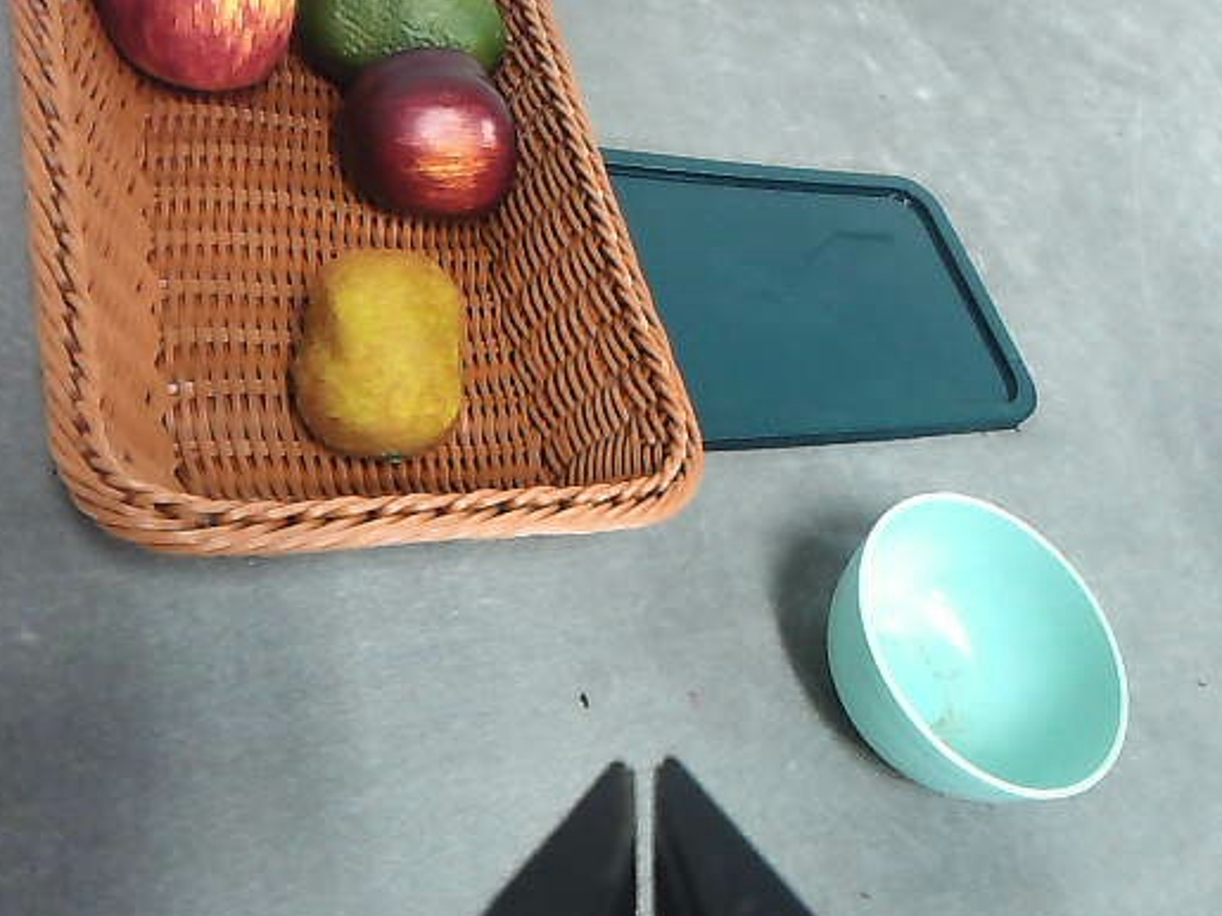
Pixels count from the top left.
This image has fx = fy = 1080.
Depth estimate for the plate, please. Answer: 53.7 centimetres
Do you know how wide the yellow-brown fruit is? Answer: 5.2 centimetres
which is deeper the basket or the red-and-yellow apple Answer: the red-and-yellow apple
